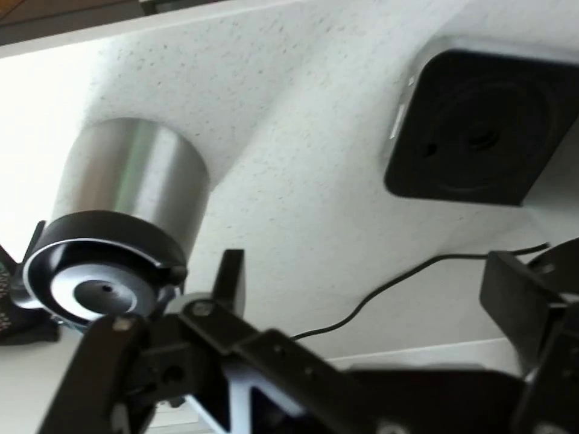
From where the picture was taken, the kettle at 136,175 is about 0.407m away.
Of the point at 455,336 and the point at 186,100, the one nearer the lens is the point at 186,100.
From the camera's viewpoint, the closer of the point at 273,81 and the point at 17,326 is the point at 273,81.
